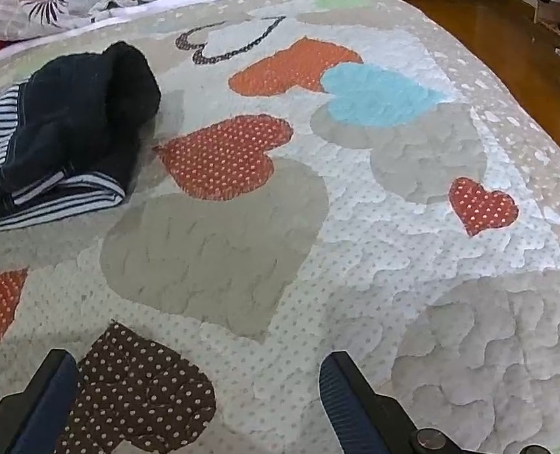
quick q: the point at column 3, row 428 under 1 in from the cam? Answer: No.
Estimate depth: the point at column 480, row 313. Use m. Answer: Approximately 0.168 m.
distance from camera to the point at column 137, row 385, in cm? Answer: Approximately 15.5 cm.
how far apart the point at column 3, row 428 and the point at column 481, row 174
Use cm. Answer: Approximately 26.2 cm.
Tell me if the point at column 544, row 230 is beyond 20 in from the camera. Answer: No.
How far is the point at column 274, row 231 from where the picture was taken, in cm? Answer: Approximately 21.1 cm.
